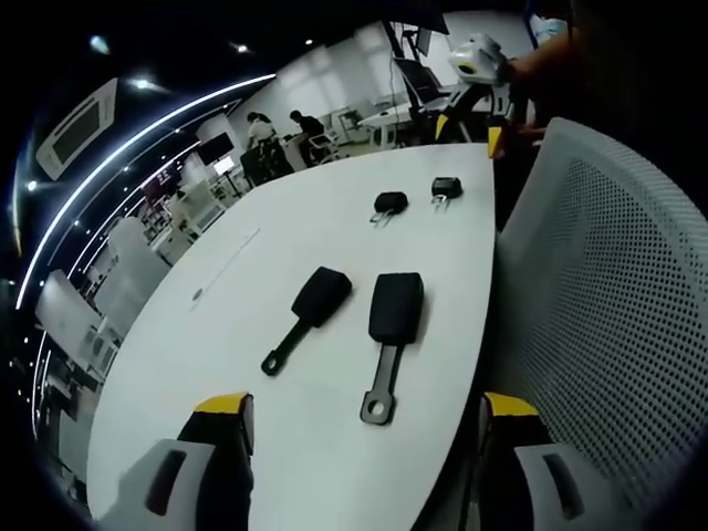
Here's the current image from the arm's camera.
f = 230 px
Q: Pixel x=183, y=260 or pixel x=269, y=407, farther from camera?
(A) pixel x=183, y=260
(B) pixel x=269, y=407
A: (A) pixel x=183, y=260
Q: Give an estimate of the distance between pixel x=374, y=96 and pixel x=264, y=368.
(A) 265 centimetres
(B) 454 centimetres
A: (B) 454 centimetres
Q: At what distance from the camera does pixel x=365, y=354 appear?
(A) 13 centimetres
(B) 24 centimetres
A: (B) 24 centimetres
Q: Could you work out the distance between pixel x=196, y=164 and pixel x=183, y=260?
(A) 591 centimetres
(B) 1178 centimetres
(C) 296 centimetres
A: (A) 591 centimetres
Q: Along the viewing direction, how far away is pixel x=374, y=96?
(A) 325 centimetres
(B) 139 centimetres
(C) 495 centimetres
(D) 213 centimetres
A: (A) 325 centimetres
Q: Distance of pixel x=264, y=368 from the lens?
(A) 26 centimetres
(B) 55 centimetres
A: (A) 26 centimetres
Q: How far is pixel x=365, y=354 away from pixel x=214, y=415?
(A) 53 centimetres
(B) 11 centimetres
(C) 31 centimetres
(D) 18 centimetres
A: (D) 18 centimetres
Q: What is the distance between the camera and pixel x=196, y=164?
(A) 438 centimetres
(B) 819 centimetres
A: (A) 438 centimetres
